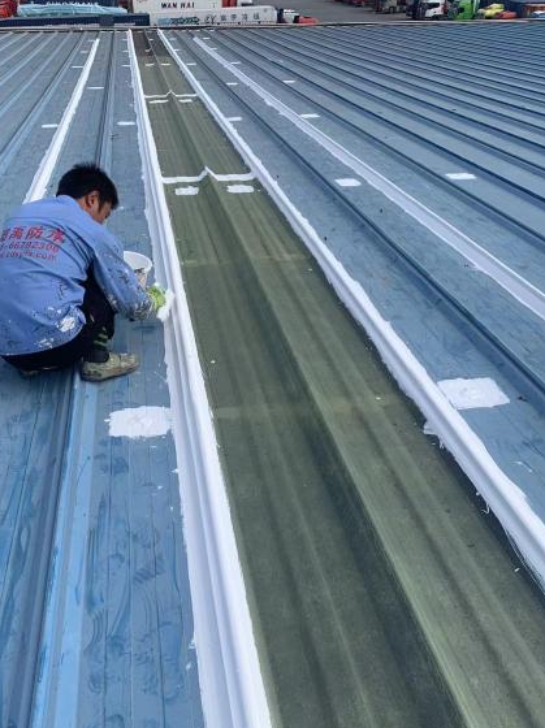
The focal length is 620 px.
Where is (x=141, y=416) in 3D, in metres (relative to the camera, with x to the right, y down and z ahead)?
(-0.51, 0.20, 2.39)

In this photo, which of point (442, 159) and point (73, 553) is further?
point (442, 159)

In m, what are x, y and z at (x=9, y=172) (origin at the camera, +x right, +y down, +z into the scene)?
(-2.23, -1.63, 5.23)

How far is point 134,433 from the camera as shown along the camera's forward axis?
2306 millimetres

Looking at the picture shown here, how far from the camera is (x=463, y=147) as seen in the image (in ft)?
18.9

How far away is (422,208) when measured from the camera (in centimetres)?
438

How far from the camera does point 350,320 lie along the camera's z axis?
3.07 metres

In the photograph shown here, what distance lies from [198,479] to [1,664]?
0.79m

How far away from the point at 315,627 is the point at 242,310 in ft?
6.03

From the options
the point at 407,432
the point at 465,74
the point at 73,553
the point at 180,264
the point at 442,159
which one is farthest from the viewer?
the point at 465,74

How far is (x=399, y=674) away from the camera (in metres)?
1.54

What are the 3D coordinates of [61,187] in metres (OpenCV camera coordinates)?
(-0.89, -0.75, 2.62)

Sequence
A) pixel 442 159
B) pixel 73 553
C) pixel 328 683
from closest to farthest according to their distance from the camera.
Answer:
pixel 328 683, pixel 73 553, pixel 442 159

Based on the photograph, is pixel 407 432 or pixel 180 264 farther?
pixel 180 264

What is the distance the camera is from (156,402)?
8.16ft

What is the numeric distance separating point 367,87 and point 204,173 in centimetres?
412

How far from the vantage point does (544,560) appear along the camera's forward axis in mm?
1803

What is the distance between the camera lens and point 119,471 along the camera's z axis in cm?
214

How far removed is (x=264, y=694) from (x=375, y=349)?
5.48 feet

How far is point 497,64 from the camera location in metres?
9.96

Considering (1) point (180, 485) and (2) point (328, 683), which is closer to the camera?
(2) point (328, 683)

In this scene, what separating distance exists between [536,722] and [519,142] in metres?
5.55

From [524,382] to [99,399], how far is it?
172 centimetres
